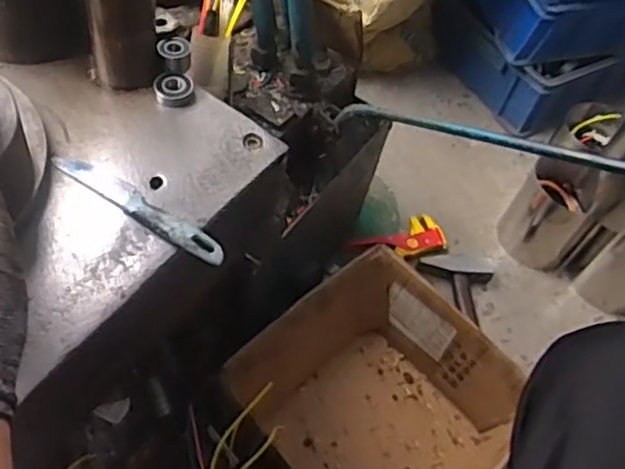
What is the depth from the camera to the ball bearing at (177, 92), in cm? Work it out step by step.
Opposite edges: (153, 90), (195, 90)
Physical size parallel to the image plane ~ 4.3 cm
Size in the image = 195 - 153 = 42 px
Focal length ~ 660 px
Distance from the camera = focal length * physical size / size in the image = 660 * 4.3 / 42 = 67.6 cm
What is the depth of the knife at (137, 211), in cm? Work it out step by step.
Opposite edges: (55, 156), (223, 262)
Physical size parallel to the image plane ~ 17.2 cm
Size in the image = sqrt((223 - 55)**2 + (262 - 156)**2) = 199 px
Distance from the camera = focal length * physical size / size in the image = 660 * 17.2 / 199 = 57.0 cm
